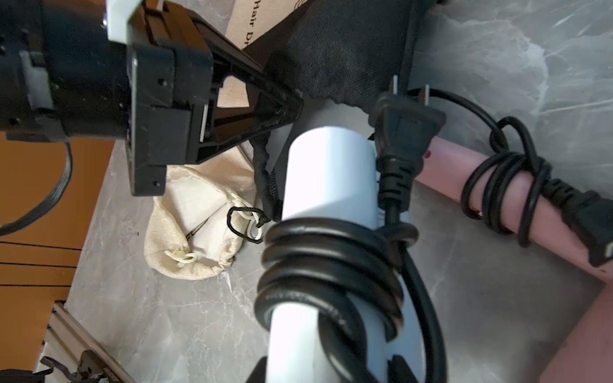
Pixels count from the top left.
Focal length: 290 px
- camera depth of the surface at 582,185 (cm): 16.4
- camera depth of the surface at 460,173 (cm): 17.6
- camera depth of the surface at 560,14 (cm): 19.6
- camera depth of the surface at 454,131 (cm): 22.1
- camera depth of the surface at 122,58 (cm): 13.4
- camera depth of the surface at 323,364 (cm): 6.4
